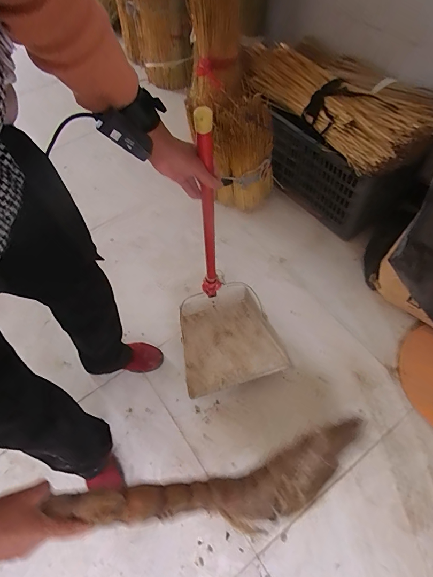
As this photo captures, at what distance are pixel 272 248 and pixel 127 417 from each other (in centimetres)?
71.9

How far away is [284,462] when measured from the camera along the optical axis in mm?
665

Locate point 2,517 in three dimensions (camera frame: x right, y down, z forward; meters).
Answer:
(-0.233, 0.250, 0.365)

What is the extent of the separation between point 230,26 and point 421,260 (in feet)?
2.92

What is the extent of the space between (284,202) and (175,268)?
0.48 m

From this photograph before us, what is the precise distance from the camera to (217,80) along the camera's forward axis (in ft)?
3.44

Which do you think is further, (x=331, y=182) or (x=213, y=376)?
(x=331, y=182)

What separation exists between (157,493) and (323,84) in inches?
42.01

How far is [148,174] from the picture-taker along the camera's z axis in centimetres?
124.6

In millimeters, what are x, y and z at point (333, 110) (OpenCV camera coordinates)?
(325, -493, 926)

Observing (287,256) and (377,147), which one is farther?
(287,256)

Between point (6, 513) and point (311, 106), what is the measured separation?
1.10m

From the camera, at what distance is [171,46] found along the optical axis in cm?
140.0

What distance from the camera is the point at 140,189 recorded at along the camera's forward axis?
4.115 feet

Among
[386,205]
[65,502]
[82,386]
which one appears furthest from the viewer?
[386,205]

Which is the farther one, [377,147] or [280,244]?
[280,244]

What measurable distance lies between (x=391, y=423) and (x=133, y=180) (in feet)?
3.76

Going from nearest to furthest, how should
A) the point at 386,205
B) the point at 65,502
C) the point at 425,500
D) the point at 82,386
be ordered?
the point at 65,502
the point at 425,500
the point at 82,386
the point at 386,205

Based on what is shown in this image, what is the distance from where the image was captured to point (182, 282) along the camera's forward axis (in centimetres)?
113.9

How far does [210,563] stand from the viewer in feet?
2.52

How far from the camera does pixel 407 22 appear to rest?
0.87 m

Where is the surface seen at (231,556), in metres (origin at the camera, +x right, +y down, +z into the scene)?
(0.035, 0.618, 0.771)

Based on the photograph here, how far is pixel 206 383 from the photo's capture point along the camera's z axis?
89.9cm
